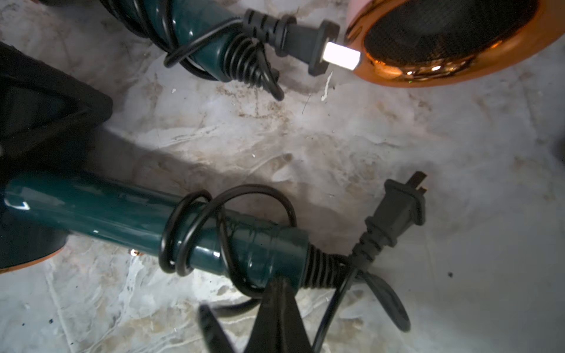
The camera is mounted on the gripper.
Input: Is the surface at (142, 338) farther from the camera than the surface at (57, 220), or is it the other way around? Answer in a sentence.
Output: Measured from the camera, the farther of the surface at (142, 338) and the surface at (57, 220) is the surface at (142, 338).
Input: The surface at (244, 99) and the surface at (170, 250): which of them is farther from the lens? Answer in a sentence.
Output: Of the two, the surface at (244, 99) and the surface at (170, 250), the farther is the surface at (244, 99).
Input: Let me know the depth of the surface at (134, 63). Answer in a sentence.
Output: The image puts the surface at (134, 63) at a depth of 152 millimetres.
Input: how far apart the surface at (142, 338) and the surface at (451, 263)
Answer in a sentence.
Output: The surface at (142, 338) and the surface at (451, 263) sit about 219 millimetres from each other.
